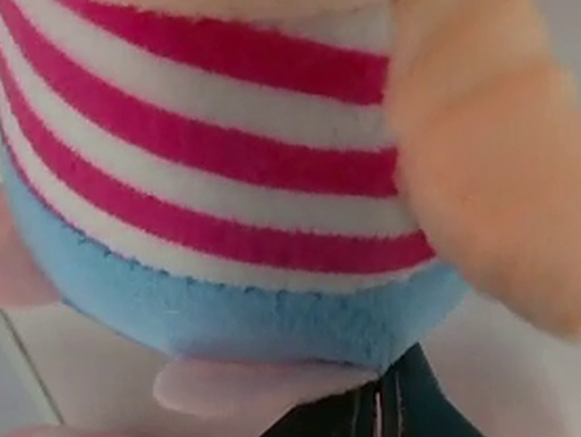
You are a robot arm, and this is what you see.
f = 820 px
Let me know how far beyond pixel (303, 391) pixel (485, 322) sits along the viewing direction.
63 millimeters

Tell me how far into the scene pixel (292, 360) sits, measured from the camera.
113 millimeters

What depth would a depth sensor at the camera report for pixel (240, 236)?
103 millimeters

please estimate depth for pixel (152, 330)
115 millimeters

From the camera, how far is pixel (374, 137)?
95 millimeters

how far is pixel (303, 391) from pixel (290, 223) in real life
24 millimeters

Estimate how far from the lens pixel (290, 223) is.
102 millimeters

